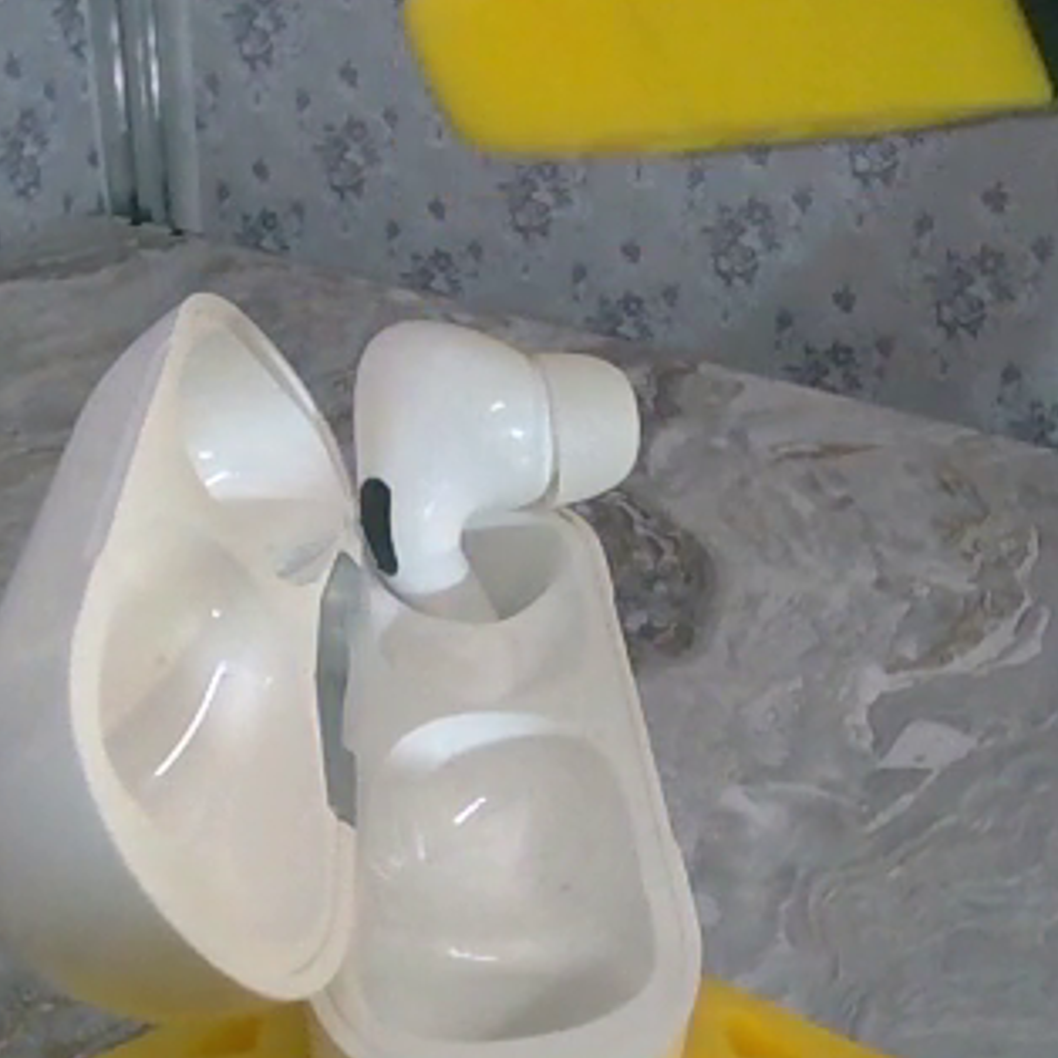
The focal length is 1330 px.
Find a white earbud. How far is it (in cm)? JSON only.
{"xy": [470, 456], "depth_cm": 10.0}
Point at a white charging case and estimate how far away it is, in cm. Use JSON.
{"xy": [486, 908], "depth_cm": 7.6}
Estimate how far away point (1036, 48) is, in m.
0.123
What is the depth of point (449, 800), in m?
0.081
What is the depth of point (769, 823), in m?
0.392
